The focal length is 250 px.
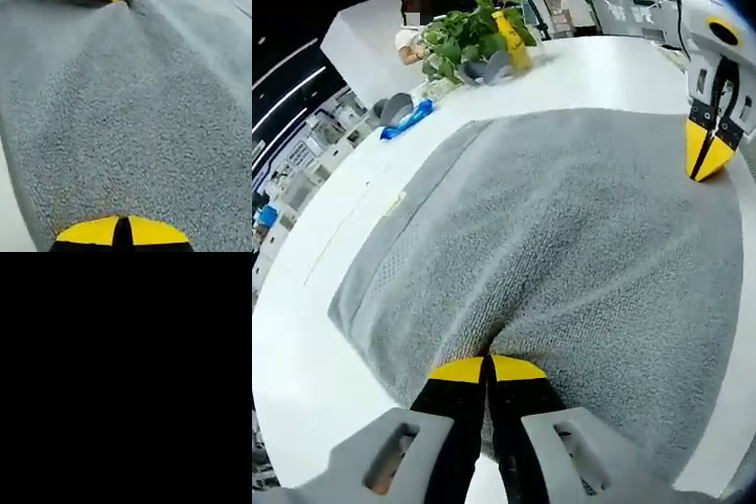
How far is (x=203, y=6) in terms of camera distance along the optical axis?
0.831 ft

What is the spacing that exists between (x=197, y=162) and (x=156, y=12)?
0.161 meters

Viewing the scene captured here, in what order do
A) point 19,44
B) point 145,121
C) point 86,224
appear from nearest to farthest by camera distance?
point 86,224 < point 145,121 < point 19,44

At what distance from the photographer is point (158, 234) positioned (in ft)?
0.304

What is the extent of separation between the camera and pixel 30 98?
0.157 m

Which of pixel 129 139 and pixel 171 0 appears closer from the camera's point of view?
pixel 129 139

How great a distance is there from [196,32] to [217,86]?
7.1 cm

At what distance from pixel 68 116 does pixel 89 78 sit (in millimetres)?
34

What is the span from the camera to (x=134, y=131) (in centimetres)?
15.2

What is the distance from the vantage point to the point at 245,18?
10.09 inches

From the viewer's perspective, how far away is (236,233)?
0.123 m

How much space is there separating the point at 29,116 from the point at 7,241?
0.079m

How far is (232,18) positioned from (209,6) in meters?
0.031

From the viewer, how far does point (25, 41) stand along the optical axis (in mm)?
187

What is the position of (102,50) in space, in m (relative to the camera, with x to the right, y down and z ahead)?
(-0.019, -0.059, 0.188)

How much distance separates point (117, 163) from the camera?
0.140 metres

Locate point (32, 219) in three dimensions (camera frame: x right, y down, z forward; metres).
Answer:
(-0.049, 0.051, 0.118)

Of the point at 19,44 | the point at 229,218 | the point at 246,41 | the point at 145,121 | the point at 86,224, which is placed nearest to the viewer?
the point at 86,224

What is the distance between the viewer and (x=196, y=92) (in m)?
0.175

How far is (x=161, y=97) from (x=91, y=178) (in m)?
0.074

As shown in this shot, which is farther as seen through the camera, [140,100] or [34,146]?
[140,100]

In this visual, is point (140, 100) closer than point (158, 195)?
No

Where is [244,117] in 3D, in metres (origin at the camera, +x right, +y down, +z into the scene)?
(0.088, -0.005, 0.168)
